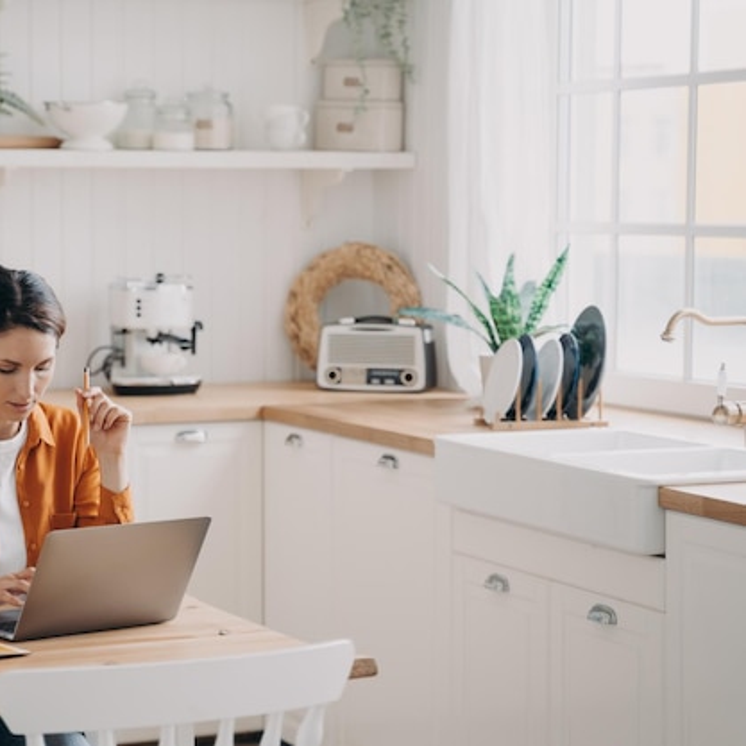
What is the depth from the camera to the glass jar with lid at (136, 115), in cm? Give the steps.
Edges: (140, 87), (132, 149)
Real size across the view ≈ 17.3 cm
Apparent size = sqrt((140 - 132)^2 + (149 - 87)^2) = 63 px
Focal length ≈ 1710 px
Depth = focal length * real size / apparent size = 1710 * 17.3 / 63 = 469.6 cm
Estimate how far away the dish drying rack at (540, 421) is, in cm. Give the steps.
Edges: (474, 420), (603, 415)
Real size across the view ≈ 29.0 cm
Apparent size = sqrt((603 - 474)^2 + (420 - 415)^2) = 129 px
Depth = focal length * real size / apparent size = 1710 * 29.0 / 129 = 384.4 cm
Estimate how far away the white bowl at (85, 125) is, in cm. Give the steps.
Edges: (45, 110), (126, 110)
Real size across the view ≈ 21.5 cm
Apparent size = 126 - 45 = 81 px
Depth = focal length * real size / apparent size = 1710 * 21.5 / 81 = 453.9 cm
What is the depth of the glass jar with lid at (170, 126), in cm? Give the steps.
Edges: (172, 101), (172, 150)
Real size across the view ≈ 13.5 cm
Apparent size = 150 - 101 = 49 px
Depth = focal length * real size / apparent size = 1710 * 13.5 / 49 = 471.1 cm
